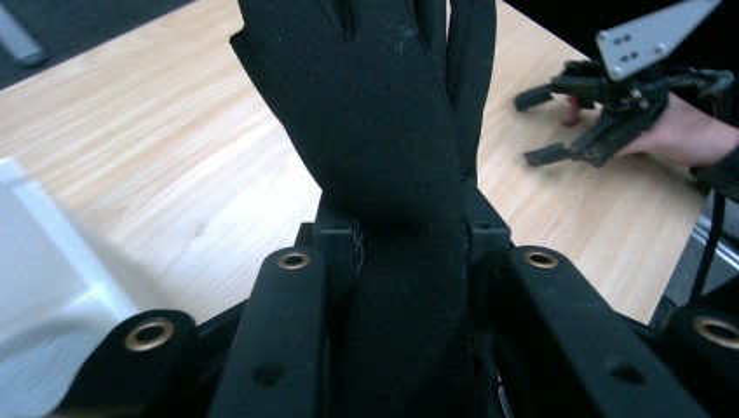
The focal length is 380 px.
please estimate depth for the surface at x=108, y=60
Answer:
403 millimeters
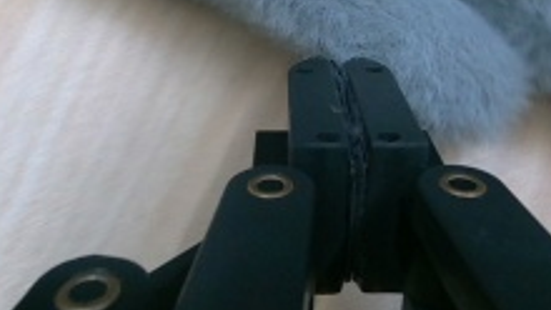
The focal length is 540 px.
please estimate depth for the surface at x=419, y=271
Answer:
80 millimeters
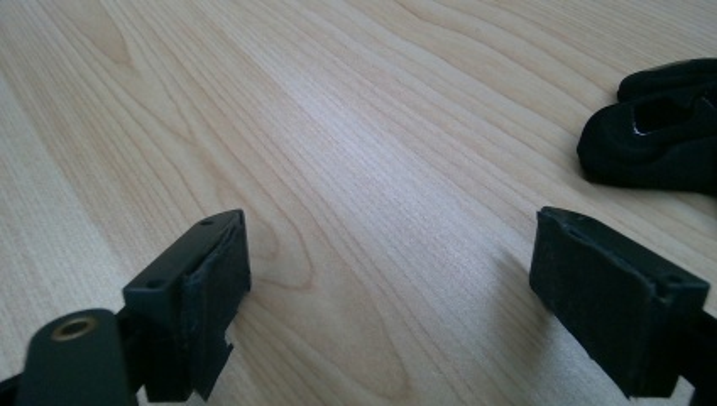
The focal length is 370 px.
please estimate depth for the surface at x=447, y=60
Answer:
145 millimeters
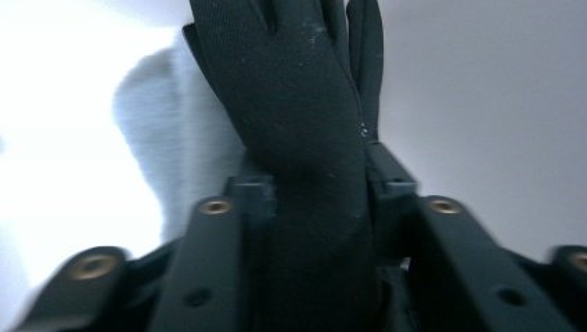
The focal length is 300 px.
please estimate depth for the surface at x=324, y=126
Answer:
89 millimeters
